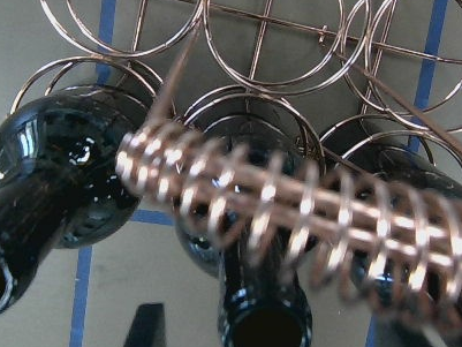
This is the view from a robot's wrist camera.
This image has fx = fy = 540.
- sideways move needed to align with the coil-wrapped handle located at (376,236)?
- 0.5 inches right.
